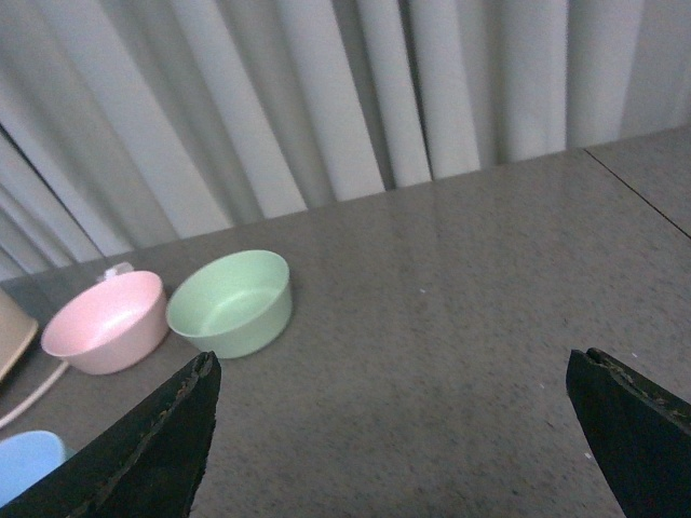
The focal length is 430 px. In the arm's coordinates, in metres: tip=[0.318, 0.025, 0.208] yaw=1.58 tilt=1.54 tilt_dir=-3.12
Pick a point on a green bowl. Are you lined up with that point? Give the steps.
Green bowl: at (229, 303)
Going straight down, the gripper lands: below the image
Error right in the image ≈ -0.183 m
Error up in the image ≈ 0.301 m
Image right, in the arm's axes = (cos(yaw), sin(yaw)) = (cos(1.58), sin(1.58)) = (-0.009, 1.000)
Image up, in the arm's axes = (-sin(yaw), cos(yaw)) = (-1.000, -0.009)
Move = error right × image right + error up × image up = -0.183 × (-0.009, 1.000) + 0.301 × (-1.000, -0.009) = (-0.299, -0.186) m
Target = tip + move = (0.318, 0.025) + (-0.299, -0.186) = (0.019, -0.161) m
Length of the move = √((-0.299)² + (-0.186)²) = 0.352 m
Lined up (within 0.02 m)? 0.352 ≥ 0.02, so no
